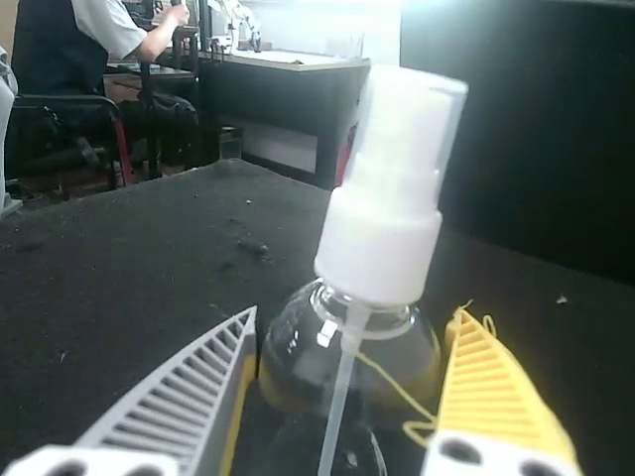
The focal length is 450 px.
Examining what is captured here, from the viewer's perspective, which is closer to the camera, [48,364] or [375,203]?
[375,203]

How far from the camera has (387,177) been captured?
0.10m

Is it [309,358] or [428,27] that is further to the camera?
[428,27]

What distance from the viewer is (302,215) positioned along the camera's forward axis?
38.3cm

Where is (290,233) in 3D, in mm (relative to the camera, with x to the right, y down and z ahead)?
(-13, 1, 353)

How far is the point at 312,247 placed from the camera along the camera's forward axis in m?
0.34

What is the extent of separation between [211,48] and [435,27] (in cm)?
172.9

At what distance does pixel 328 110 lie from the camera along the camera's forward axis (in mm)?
1955

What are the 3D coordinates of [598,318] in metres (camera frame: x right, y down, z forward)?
(0.177, 0.053, 0.274)

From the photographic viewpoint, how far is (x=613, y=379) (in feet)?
0.75

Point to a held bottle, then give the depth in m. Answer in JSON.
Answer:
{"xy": [298, 348], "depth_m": 0.103}

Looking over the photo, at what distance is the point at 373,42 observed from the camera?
203.0cm

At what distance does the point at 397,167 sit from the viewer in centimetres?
9.5

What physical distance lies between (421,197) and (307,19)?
7.558 ft

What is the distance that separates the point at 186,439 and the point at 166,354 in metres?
0.15

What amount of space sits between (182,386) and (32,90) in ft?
5.28

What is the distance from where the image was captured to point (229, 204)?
390mm

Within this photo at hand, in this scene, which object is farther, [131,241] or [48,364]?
[131,241]
